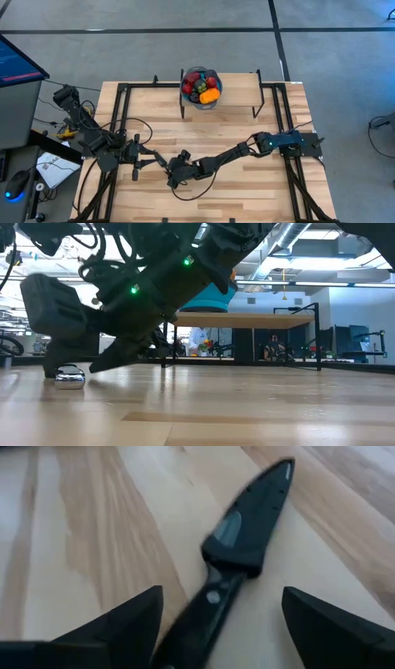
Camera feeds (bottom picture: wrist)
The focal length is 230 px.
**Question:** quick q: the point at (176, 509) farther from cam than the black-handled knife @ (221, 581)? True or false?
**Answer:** True

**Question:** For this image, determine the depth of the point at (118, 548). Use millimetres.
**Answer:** 149mm

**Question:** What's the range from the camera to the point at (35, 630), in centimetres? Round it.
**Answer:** 12cm

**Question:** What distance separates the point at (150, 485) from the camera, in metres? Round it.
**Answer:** 0.18m

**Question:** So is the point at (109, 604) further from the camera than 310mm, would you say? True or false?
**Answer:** False

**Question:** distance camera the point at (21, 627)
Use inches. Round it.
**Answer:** 5in

